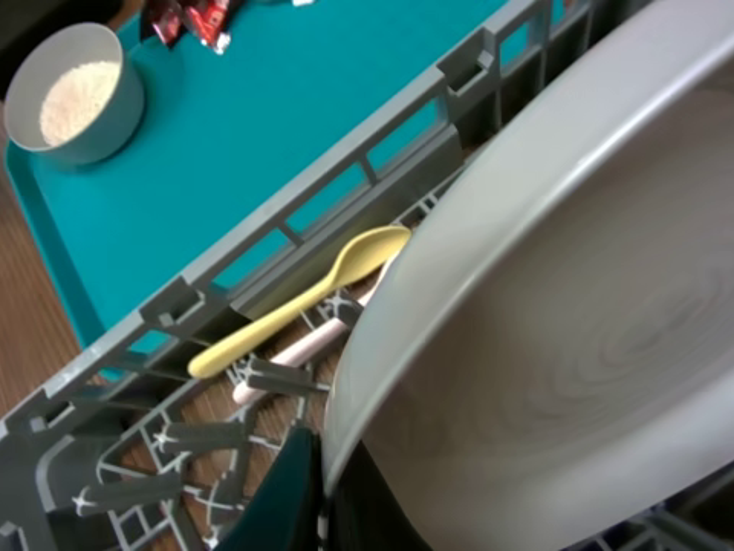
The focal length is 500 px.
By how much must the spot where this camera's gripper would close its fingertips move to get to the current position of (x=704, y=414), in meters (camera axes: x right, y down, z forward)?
(0.123, 0.013, 0.084)

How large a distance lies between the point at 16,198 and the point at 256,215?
33.4cm

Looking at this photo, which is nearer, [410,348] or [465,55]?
[410,348]

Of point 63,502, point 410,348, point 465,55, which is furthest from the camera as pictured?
point 63,502

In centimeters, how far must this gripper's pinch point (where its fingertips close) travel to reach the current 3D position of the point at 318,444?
1.1

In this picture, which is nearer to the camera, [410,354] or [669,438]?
[410,354]

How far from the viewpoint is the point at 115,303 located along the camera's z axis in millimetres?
364

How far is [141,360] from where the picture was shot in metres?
0.269

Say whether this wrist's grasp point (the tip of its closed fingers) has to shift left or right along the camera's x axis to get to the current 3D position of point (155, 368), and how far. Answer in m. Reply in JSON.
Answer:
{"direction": "left", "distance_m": 0.115}

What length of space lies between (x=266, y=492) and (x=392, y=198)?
0.232m

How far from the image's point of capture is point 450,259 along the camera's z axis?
62 millimetres

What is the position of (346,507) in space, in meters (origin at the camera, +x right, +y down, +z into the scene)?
(-0.003, 0.030, 0.064)

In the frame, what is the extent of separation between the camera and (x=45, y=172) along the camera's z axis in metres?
0.423

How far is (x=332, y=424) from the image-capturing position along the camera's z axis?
7.6 centimetres

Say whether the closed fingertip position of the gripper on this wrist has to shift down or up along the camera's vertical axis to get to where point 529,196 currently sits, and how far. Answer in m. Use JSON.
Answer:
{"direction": "up", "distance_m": 0.043}

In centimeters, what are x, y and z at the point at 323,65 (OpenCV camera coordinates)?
(-3.4, -16.3, 38.1)

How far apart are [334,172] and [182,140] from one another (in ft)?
0.697

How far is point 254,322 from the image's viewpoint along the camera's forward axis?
298 mm

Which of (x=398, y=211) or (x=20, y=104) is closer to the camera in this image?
(x=398, y=211)

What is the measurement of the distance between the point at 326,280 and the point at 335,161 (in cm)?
8.1

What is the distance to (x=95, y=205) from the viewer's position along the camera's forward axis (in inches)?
15.59

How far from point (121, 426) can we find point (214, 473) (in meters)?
0.072

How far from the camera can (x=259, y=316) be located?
296 millimetres

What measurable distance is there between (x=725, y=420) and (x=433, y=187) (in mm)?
181

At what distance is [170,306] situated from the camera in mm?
254

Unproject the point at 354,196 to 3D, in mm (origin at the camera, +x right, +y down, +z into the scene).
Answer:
(-7, -42, 267)

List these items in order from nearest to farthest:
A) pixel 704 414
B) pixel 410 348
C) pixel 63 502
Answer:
pixel 410 348 < pixel 704 414 < pixel 63 502
